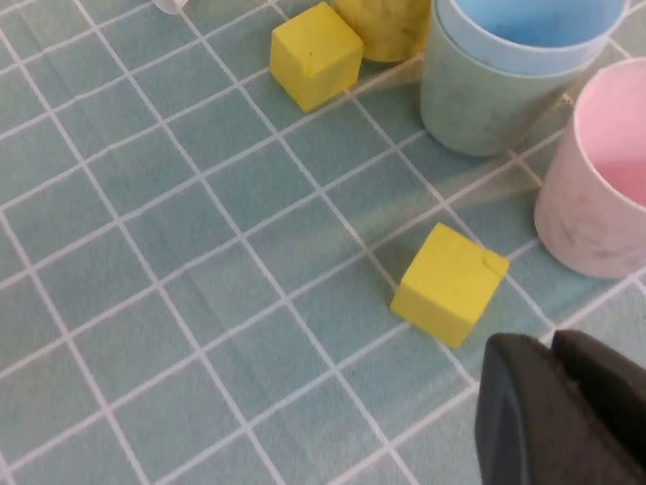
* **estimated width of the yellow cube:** 36 millimeters
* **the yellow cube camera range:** 317 millimeters
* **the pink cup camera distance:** 288 millimeters
